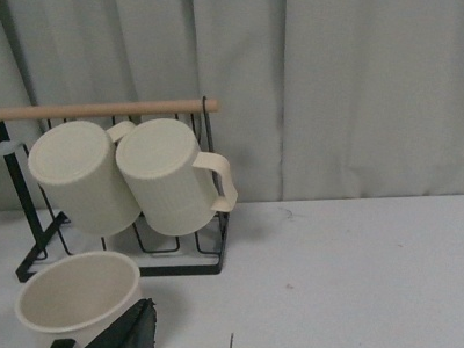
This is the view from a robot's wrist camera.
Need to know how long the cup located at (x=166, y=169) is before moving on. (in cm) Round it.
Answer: ~12 centimetres
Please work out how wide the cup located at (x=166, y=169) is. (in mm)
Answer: ~80 millimetres
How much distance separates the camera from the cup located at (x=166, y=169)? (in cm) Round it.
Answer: ~41 centimetres
